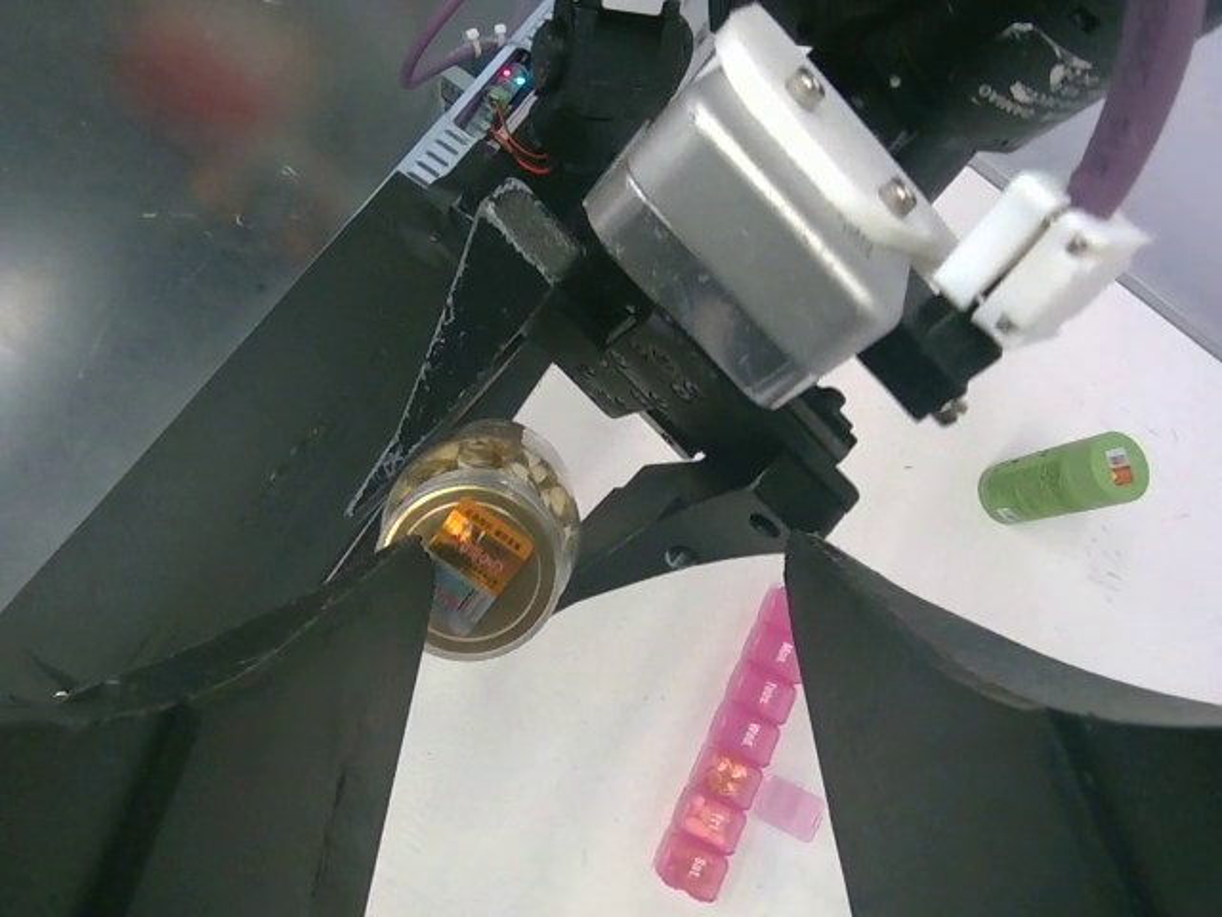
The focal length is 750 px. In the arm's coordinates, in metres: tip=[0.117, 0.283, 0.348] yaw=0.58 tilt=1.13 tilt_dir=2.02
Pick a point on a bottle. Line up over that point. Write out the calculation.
Bottle: at (480, 539)
Going straight down, the gripper lands at: (577, 567)
Gap right in the image ≈ -0.023 m
Gap up in the image ≈ 0.005 m
Image right, in the arm's axes = (cos(yaw), sin(yaw)) = (cos(0.58), sin(0.58)) = (0.836, 0.548)
Image up, in the arm's axes = (-sin(yaw), cos(yaw)) = (-0.548, 0.836)
Move = gap right * image right + gap up * image up = -0.023 * (0.836, 0.548) + 0.005 * (-0.548, 0.836) = (-0.022, -0.008) m
New position = tip + move = (0.117, 0.283) + (-0.022, -0.008) = (0.095, 0.275) m
Distance to move = sqrt((-0.022)^2 + (-0.008)^2) = 0.023 m
Lined up before moving (within 0.02 m)? 0.023 >= 0.02, so no
